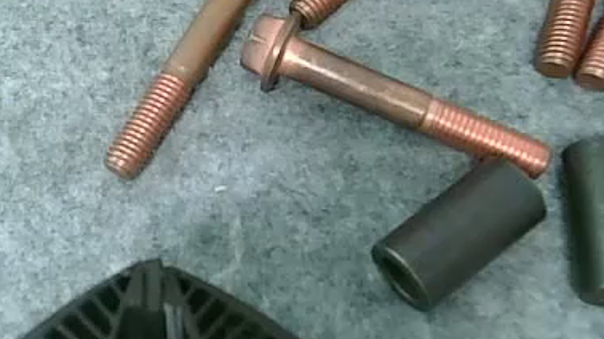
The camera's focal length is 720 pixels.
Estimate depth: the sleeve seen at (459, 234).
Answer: 15.0 centimetres from the camera.
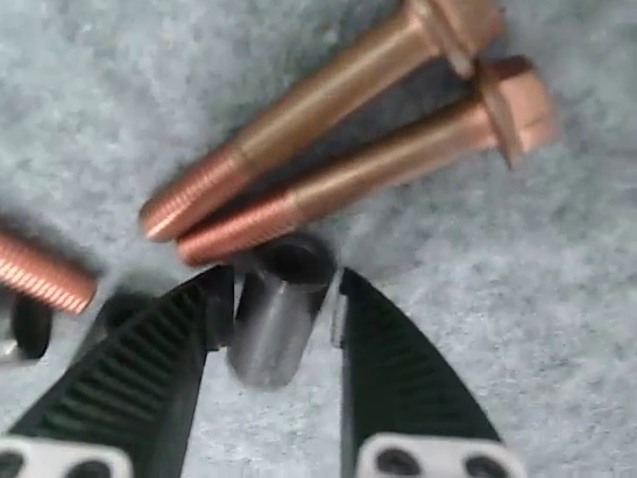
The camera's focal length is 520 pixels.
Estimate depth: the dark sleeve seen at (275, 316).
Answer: 11.0 centimetres from the camera.
